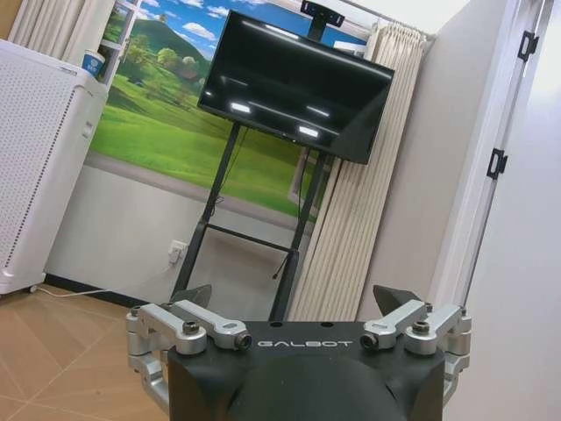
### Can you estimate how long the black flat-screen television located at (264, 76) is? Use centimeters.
roughly 95 cm

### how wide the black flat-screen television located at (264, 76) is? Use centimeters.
roughly 56 cm

